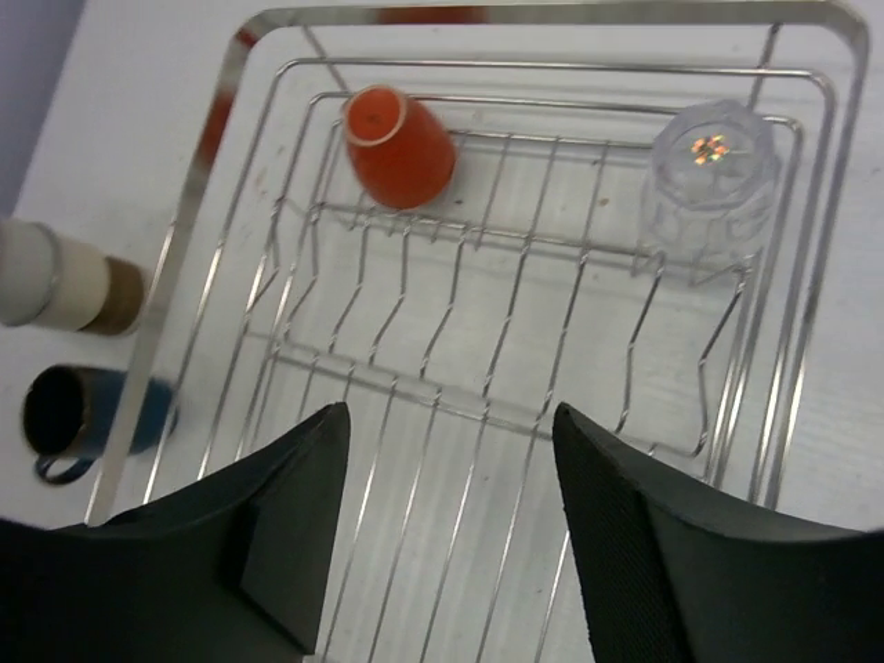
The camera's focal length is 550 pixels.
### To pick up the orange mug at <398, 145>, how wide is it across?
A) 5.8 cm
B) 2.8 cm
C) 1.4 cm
A

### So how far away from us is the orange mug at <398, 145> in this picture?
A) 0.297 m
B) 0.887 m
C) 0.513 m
A

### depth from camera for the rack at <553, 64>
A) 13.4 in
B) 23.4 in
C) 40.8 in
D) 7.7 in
A

